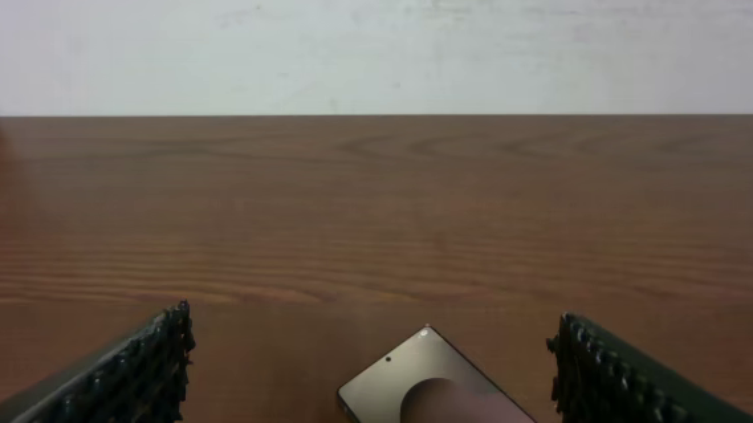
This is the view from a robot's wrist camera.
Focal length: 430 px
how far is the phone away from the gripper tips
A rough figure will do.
Roughly 7 inches
